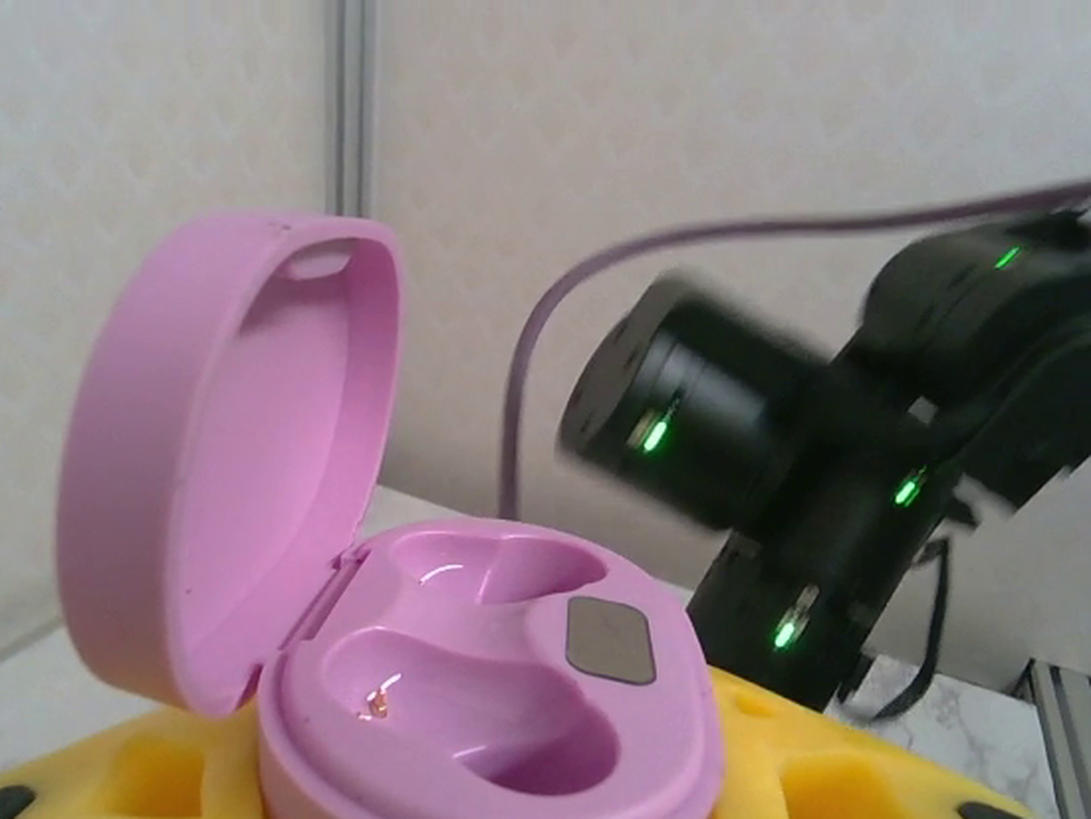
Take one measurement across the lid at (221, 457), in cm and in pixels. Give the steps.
Real span ≈ 3.9 cm
Edge pixels: (157, 699), (286, 216)
Span in the image = √((286 - 157)² + (699 - 216)²) = 500 px
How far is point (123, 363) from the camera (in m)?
0.052
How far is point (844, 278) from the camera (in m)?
0.638
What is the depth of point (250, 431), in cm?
7.8
